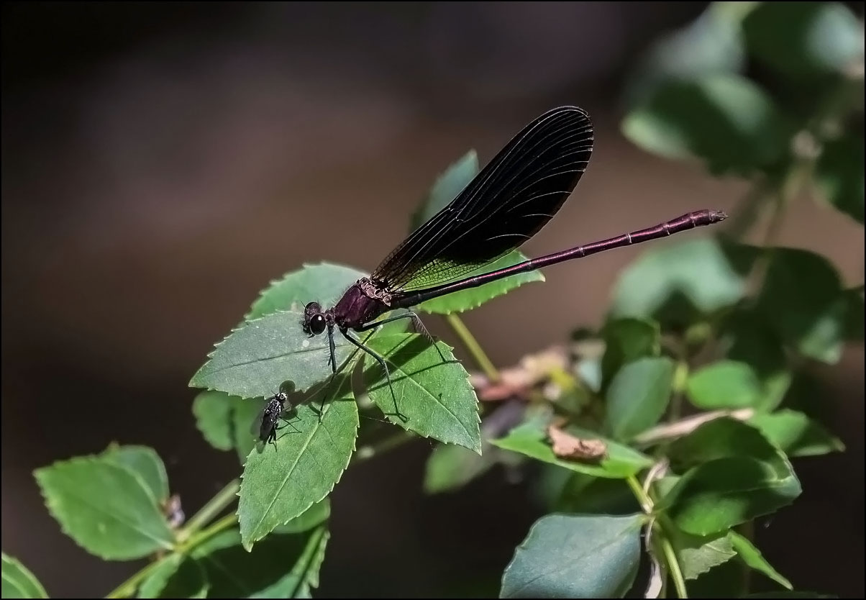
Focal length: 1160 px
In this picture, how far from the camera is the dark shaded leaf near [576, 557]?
0.136 meters

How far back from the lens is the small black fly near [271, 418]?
0.129 meters

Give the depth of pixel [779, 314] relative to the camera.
0.175 meters

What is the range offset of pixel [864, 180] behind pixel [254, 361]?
0.039 meters

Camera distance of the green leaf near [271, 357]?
0.130 meters

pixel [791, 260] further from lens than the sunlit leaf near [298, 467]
yep

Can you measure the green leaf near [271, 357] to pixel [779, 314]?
0.083 meters

